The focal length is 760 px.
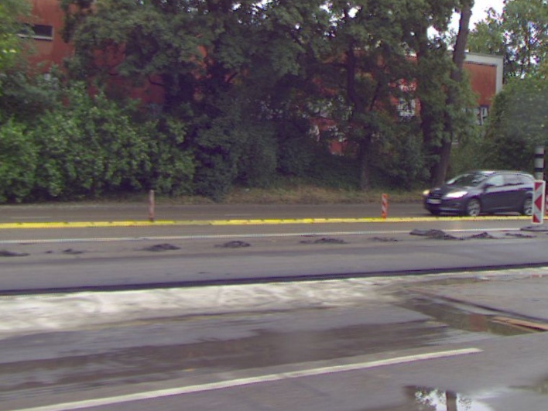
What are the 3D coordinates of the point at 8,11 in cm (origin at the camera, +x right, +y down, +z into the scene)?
(-858, -599, 2400)

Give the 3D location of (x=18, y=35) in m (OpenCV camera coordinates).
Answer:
(-8.37, -5.31, 24.35)

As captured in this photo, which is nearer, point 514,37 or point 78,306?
point 78,306

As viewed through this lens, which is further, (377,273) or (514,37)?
(514,37)

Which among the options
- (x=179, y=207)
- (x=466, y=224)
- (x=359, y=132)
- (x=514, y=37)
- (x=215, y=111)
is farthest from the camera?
(x=514, y=37)

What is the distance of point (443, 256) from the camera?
12386 mm

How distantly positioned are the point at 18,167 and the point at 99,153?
2.61 metres

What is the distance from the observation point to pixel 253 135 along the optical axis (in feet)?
91.0

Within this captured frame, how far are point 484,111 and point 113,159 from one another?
22.5m

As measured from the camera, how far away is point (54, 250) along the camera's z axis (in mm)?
11103

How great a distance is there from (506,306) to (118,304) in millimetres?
4325

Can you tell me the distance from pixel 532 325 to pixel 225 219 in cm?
1086

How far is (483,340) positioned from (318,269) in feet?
121

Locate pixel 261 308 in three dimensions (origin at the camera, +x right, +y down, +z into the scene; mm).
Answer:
(-147, 1038, 8067)

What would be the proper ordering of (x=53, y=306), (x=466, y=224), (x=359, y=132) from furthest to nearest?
(x=359, y=132) > (x=466, y=224) > (x=53, y=306)

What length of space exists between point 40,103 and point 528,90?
73.9 ft

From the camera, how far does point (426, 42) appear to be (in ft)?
101

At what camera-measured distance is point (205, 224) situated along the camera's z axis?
1628cm

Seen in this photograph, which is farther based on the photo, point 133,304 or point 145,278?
point 145,278

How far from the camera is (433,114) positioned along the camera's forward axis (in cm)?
3193

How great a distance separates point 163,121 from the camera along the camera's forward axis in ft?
83.1

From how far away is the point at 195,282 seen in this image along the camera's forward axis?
9380 millimetres

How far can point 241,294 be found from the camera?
896 centimetres
